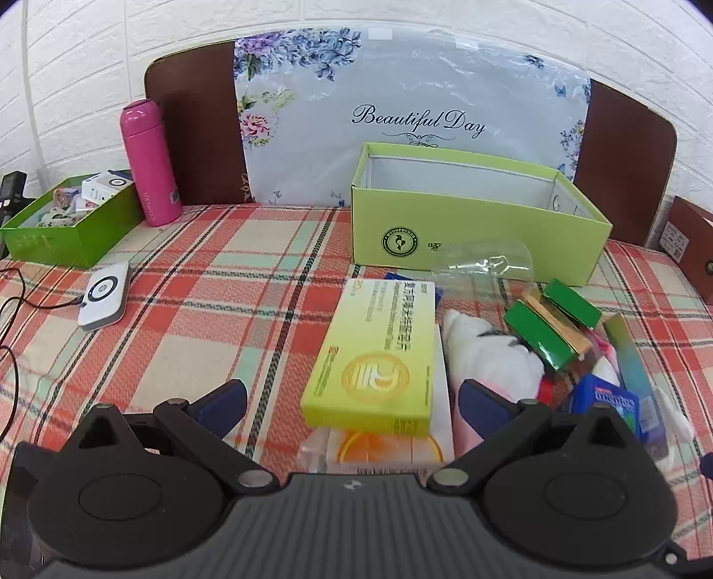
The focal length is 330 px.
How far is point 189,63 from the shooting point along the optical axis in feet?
1.104

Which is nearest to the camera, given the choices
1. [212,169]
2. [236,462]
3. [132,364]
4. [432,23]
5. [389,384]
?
[236,462]

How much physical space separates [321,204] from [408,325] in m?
0.369

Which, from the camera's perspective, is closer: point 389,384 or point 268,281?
point 389,384

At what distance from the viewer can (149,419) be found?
3.23 inches

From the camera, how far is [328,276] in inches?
13.06

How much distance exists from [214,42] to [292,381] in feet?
1.498

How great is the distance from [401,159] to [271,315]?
0.268m

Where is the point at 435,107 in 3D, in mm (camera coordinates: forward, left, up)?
(360, -105, 246)

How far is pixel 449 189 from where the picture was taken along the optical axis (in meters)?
0.421

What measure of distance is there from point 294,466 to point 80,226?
0.398m

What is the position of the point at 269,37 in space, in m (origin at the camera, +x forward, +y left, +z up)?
(0.316, 0.106, 0.340)

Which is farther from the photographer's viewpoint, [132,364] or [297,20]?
[297,20]

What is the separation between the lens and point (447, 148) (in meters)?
0.394

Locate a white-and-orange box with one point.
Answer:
(383, 450)

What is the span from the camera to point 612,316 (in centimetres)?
29.1

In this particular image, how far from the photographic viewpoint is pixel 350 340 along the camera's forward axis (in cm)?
13.7

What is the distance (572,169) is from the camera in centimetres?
37.6
